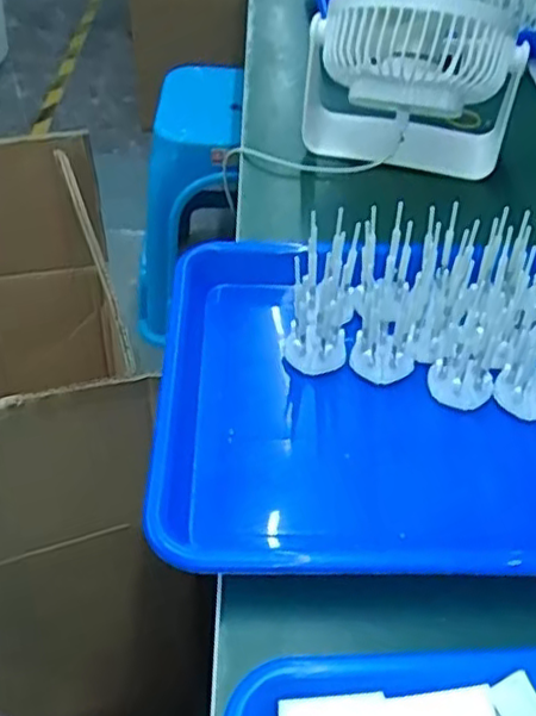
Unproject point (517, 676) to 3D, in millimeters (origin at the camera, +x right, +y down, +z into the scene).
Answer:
(105, 134, 323)

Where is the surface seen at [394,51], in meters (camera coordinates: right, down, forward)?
(0.093, -0.224, 0.554)

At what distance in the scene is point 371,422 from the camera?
45.5 cm

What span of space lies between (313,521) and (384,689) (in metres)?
0.107

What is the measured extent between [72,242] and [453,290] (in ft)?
1.735

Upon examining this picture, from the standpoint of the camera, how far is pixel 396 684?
12.87 inches

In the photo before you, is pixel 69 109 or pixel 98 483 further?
pixel 69 109

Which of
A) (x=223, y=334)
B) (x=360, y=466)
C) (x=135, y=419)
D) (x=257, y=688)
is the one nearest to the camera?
(x=257, y=688)

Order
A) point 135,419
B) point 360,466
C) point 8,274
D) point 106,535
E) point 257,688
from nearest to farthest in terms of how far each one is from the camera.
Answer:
point 257,688, point 360,466, point 135,419, point 106,535, point 8,274

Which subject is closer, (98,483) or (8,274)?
(98,483)

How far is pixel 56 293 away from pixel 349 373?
524 millimetres

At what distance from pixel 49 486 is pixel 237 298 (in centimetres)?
20.9

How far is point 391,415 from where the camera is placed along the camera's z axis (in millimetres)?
457

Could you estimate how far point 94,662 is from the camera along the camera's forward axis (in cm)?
76.1

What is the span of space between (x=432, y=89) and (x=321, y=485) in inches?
12.65

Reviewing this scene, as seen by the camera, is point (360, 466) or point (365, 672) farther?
point (360, 466)

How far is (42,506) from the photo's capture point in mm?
599

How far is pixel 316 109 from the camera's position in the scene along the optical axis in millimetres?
688

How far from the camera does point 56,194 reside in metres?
0.826

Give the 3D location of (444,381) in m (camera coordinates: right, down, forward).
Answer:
(0.106, 0.014, 0.458)

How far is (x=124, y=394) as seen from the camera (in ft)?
1.795

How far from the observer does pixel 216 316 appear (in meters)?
0.519

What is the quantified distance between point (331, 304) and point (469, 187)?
246 millimetres
